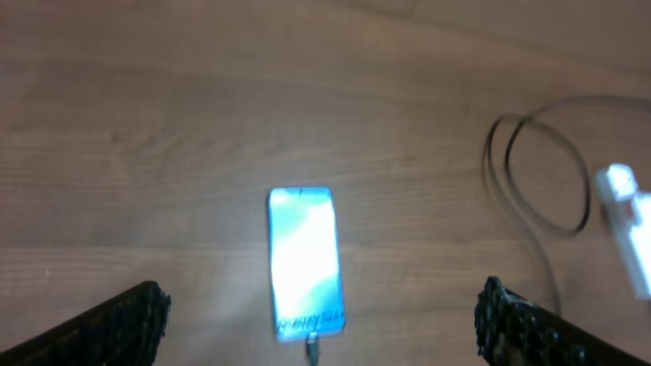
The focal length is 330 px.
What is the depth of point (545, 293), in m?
0.457
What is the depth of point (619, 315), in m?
0.487
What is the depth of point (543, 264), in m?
0.472
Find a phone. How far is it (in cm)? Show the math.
Pixel: (303, 245)
Edge pixels: (297, 187), (311, 335)
Apparent size = sqrt((311 - 297)**2 + (335 - 187)**2) = 149 px
Real size ~ 15.9 cm
Distance from the camera = focal length * real size / apparent size = 330 * 15.9 / 149 = 35.2 cm
